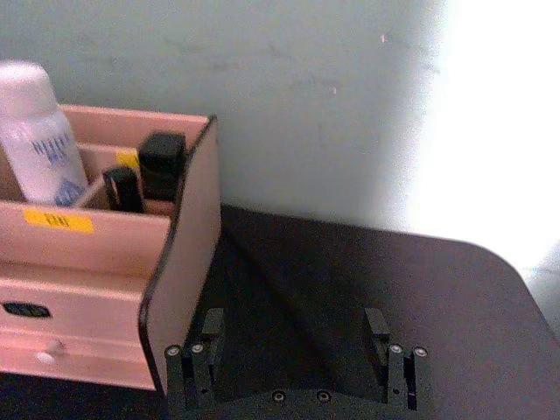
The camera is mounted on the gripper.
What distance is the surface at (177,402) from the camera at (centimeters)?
It's 11.2 cm away.
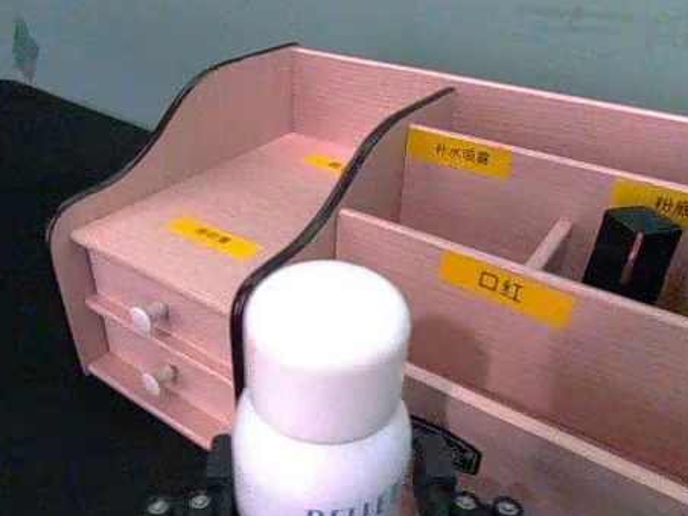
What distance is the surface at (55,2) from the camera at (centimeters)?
It's 64.3 cm away.
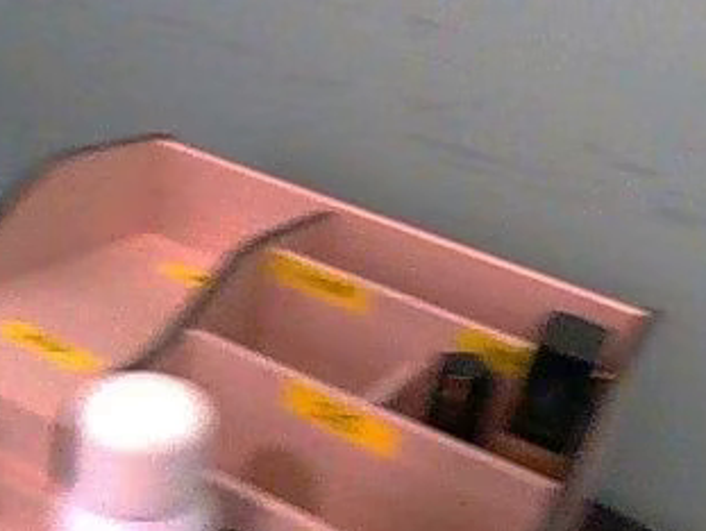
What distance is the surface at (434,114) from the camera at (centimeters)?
It's 49.6 cm away.
